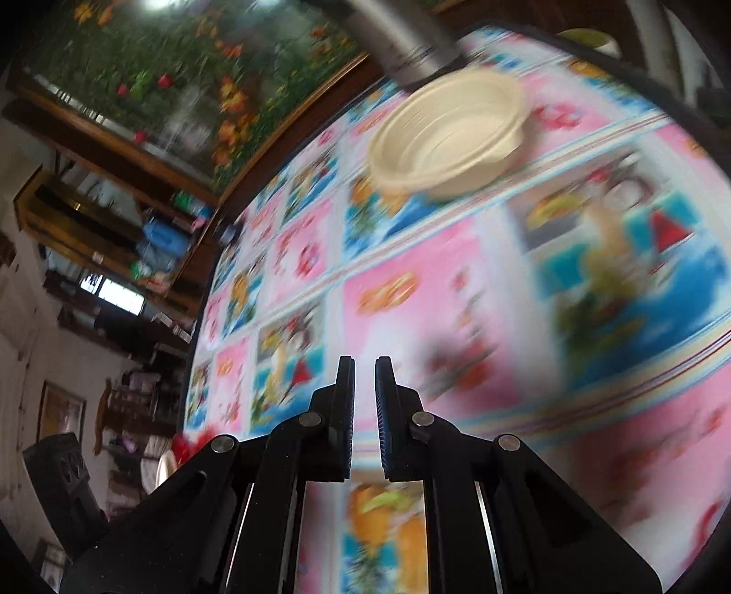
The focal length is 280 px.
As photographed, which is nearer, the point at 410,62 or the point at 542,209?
the point at 542,209

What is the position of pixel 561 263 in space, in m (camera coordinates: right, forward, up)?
(0.109, 0.126, 0.019)

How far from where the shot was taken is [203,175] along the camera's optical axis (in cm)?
127.6

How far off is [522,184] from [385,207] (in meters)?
0.129

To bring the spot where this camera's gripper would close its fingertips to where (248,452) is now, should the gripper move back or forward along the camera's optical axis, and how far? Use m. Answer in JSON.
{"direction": "back", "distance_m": 0.061}

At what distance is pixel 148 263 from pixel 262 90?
1412 mm

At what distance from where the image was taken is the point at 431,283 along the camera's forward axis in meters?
0.185

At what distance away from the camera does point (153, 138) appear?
100.1cm

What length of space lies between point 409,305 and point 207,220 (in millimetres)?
1604

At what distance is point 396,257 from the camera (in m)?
0.216

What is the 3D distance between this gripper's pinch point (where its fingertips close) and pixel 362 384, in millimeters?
65

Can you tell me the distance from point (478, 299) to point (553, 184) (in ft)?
0.312

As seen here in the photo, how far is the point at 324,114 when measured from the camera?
1.011 metres

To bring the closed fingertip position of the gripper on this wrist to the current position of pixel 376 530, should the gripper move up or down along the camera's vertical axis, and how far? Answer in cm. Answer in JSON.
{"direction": "down", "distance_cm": 10.7}

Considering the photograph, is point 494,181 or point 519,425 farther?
point 494,181

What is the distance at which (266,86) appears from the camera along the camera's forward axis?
0.927m

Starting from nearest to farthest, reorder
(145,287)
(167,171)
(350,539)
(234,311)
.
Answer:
(350,539) → (234,311) → (167,171) → (145,287)

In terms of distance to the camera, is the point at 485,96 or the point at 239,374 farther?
the point at 239,374

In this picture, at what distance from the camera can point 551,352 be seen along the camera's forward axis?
0.377 ft

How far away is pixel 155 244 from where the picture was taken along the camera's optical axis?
144.7 centimetres

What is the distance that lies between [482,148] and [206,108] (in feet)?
4.593

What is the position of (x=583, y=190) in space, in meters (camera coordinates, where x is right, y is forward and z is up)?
(0.137, 0.125, 0.068)

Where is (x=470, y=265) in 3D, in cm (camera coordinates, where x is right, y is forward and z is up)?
(6.8, 16.8, 2.2)

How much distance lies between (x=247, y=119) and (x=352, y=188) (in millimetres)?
1136

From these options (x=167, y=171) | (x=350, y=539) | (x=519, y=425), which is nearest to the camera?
(x=519, y=425)

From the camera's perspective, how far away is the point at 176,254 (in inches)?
61.65

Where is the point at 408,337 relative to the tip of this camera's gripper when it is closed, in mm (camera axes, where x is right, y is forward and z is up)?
(28, 51, 12)
